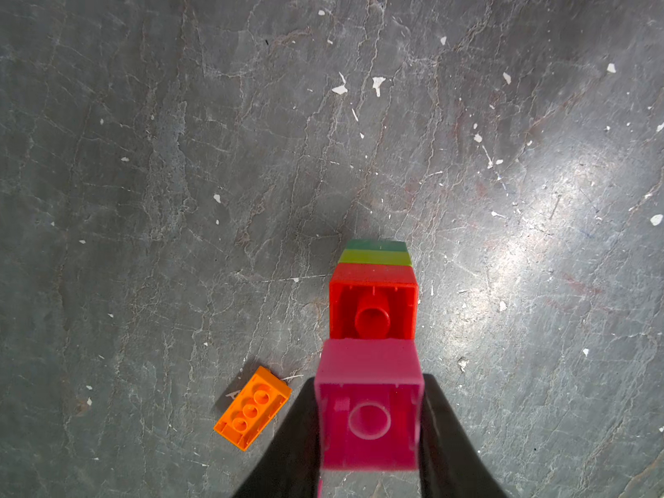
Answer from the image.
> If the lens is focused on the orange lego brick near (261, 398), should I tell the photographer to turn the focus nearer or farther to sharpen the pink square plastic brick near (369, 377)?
nearer
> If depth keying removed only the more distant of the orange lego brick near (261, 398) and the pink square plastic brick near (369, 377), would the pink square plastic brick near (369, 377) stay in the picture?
yes
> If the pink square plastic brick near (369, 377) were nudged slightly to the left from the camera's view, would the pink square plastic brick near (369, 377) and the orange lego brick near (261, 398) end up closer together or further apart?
closer together
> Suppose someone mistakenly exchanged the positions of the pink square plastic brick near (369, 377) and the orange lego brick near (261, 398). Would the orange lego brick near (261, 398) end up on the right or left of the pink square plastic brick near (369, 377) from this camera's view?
right
